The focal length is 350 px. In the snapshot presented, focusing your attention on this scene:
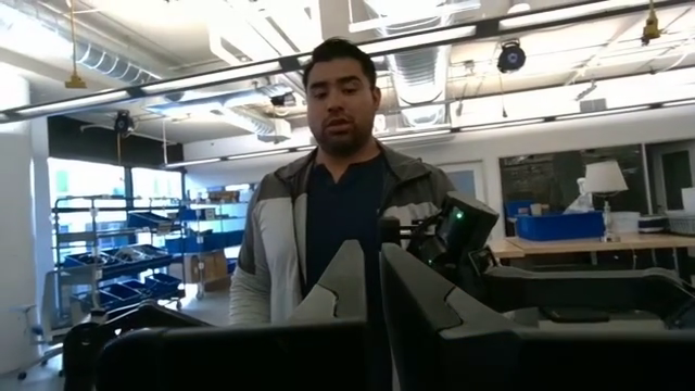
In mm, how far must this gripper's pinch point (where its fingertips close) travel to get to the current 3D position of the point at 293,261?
670

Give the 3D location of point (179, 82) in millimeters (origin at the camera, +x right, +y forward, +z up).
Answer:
(-1178, 2424, 810)

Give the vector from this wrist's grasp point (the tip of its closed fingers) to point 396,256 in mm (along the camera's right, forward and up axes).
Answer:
(2, -16, 4)

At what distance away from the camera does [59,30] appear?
250.0 centimetres

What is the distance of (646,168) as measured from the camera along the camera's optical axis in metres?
4.447

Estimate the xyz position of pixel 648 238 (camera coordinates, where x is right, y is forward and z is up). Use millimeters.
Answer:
(2194, 2551, -290)

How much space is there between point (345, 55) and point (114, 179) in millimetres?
5283

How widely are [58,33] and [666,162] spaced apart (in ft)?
21.029

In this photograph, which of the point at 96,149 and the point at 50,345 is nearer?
the point at 50,345

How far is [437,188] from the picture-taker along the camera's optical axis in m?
0.775

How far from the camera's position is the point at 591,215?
272.9 cm

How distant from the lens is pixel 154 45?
3240 millimetres

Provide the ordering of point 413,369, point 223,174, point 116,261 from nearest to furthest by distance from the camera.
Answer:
1. point 413,369
2. point 116,261
3. point 223,174

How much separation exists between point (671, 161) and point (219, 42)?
17.583 feet

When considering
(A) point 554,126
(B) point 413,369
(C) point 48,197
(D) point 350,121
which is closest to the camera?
(B) point 413,369

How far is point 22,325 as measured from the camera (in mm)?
3438

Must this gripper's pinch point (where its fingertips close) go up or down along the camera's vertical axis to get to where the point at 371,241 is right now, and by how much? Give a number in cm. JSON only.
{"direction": "down", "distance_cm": 6.9}

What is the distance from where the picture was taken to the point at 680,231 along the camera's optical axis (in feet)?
8.413

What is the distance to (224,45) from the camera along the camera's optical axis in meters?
2.691

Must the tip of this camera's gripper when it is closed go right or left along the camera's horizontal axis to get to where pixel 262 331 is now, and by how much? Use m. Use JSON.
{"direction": "left", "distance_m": 0.019}

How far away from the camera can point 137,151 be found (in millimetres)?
5253

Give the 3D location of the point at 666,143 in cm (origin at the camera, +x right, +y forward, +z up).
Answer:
(402.7, 442.7, 69.9)

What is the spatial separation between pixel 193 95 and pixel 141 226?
7.448 feet

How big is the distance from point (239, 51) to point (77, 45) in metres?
1.209

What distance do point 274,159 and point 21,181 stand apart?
289.7 centimetres

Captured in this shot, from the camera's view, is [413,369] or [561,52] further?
[561,52]

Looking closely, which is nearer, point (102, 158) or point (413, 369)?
point (413, 369)
